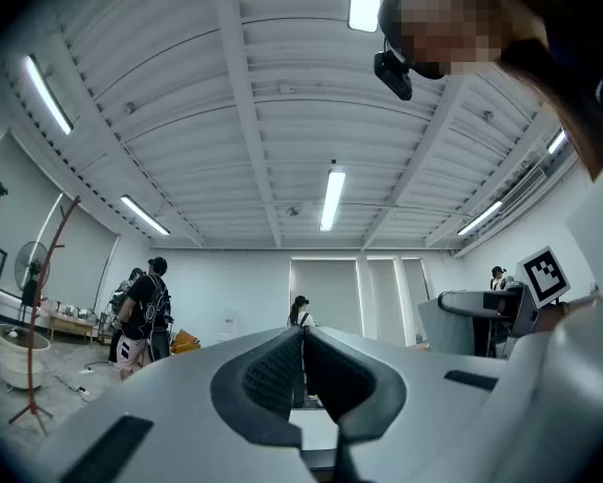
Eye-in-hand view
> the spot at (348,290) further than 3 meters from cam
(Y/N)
Y
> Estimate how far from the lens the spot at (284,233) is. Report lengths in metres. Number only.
4.26
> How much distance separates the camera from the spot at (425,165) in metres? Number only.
1.97
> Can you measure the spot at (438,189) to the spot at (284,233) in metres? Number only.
3.78
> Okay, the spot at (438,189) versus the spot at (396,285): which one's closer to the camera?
spot at (438,189)
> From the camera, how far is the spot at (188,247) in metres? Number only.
4.48
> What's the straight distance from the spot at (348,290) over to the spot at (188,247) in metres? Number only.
5.09
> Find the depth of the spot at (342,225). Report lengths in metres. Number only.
3.91
